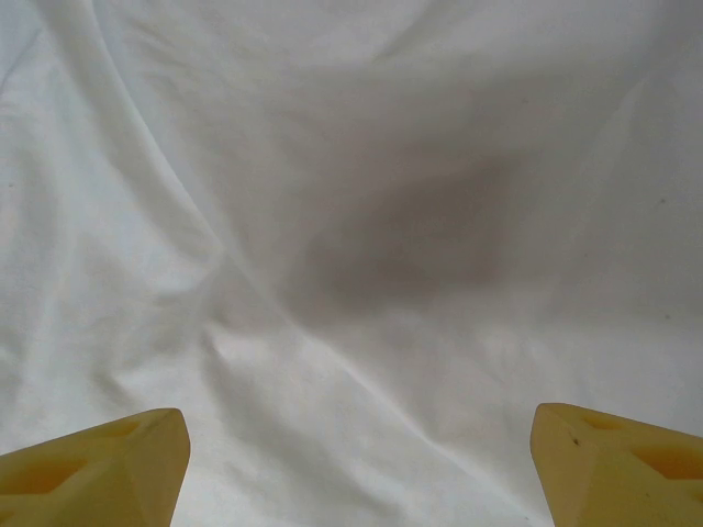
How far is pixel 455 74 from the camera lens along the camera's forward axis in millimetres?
174

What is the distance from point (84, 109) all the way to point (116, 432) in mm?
179

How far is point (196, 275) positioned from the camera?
7.37 inches

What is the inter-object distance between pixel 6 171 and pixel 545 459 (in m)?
0.252

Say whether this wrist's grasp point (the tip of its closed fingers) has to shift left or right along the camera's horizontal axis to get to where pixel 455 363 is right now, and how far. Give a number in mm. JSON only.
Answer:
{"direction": "right", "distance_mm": 39}

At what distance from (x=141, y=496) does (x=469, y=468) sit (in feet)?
0.425

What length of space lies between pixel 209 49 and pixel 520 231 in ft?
0.513

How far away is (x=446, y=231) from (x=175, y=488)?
0.127 m

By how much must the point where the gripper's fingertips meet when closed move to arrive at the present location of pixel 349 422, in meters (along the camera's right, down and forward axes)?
(-0.003, 0.029, 0.081)

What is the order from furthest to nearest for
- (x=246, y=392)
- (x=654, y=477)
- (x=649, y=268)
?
(x=246, y=392) > (x=649, y=268) > (x=654, y=477)

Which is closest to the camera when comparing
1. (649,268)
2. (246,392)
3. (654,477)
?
(654,477)

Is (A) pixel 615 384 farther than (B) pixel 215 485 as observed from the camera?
No

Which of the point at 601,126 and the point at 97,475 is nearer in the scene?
the point at 97,475

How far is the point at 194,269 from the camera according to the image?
0.187m

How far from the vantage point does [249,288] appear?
0.183 meters

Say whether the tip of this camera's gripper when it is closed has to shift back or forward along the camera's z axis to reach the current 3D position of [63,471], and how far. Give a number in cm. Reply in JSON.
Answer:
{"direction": "back", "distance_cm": 2.2}

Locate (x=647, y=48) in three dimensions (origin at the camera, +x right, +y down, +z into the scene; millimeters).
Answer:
(113, -83, 164)

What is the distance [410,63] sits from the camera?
0.177m

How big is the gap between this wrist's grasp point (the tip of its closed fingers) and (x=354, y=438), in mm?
88

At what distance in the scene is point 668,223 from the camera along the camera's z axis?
0.160 m

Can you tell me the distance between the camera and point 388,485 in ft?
0.562

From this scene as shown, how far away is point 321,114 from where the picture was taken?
0.182m

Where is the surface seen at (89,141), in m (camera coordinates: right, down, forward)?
(-0.124, -0.057, 0.198)

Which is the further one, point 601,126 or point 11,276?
point 11,276

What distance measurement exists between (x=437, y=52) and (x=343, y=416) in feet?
0.508

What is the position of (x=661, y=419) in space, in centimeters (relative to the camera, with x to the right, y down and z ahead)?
(11.4, 5.8, 15.7)

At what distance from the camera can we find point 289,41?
186mm
